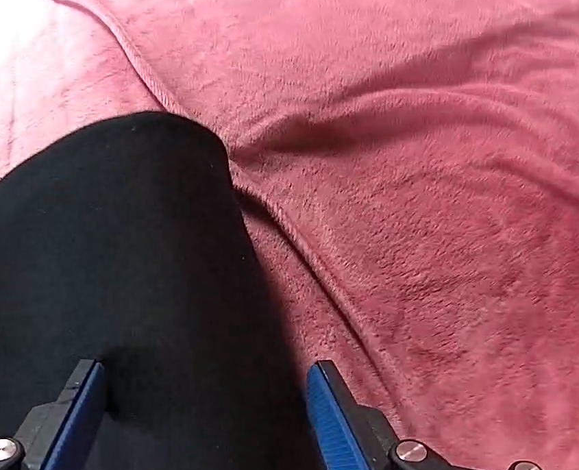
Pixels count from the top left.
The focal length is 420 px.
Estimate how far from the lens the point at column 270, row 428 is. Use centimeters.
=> 10.9 centimeters
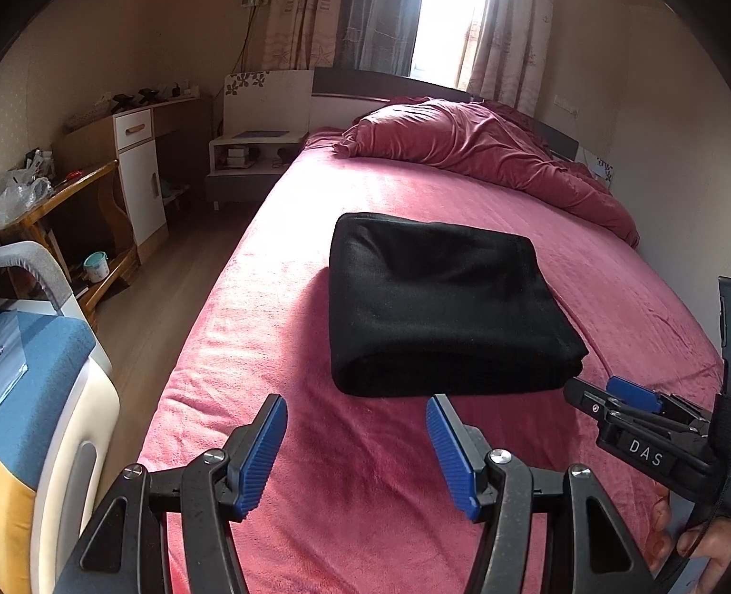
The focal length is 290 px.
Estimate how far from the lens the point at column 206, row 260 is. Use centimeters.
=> 111.7 centimeters
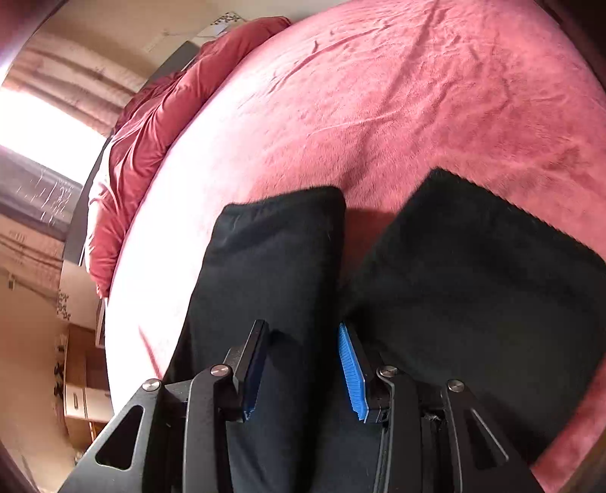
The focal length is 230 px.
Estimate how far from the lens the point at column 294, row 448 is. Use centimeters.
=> 10.6 centimeters
